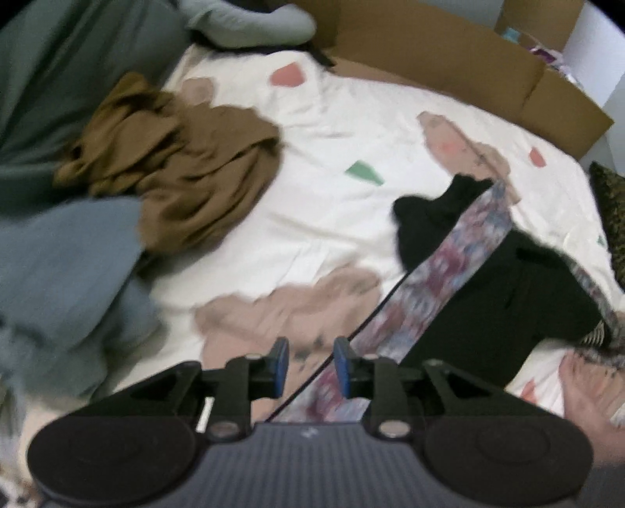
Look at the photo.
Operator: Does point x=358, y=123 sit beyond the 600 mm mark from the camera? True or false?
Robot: False
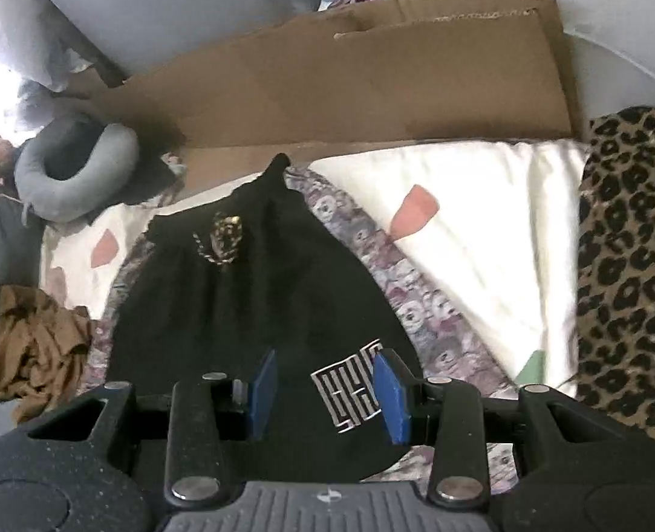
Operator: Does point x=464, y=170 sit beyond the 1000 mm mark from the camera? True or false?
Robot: False
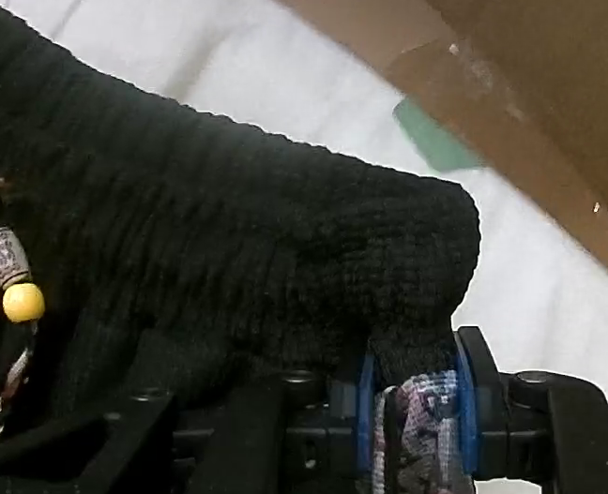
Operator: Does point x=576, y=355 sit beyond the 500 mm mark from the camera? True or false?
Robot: False
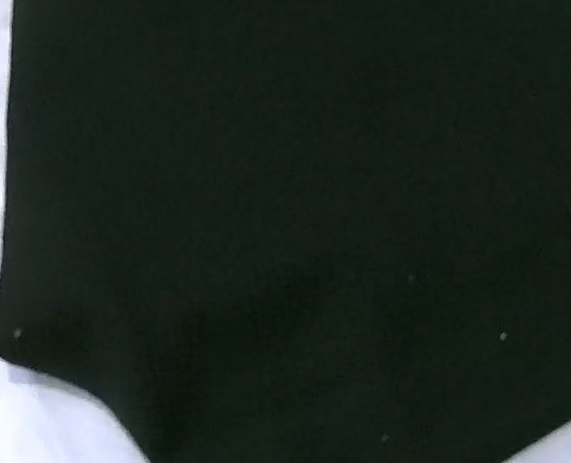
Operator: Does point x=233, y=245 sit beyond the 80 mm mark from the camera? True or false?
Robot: True
